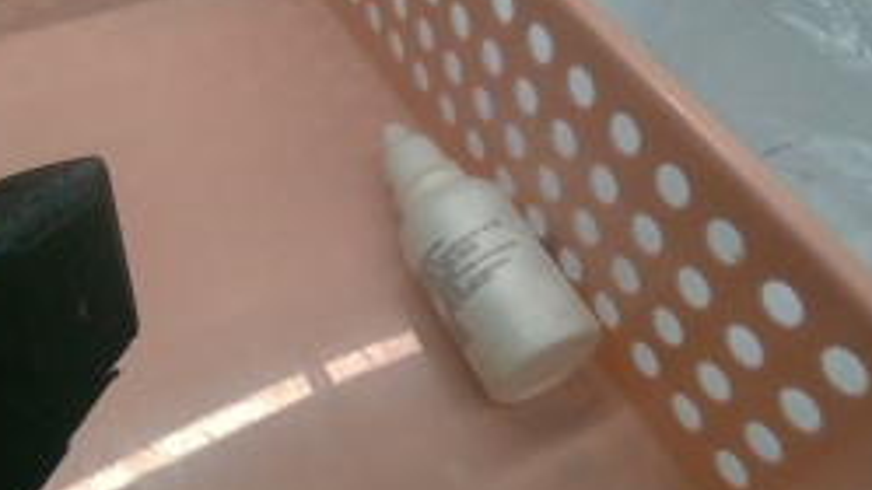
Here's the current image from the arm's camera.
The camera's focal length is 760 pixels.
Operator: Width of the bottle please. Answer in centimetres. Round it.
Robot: 3 centimetres
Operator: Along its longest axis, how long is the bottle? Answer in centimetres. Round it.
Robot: 8 centimetres
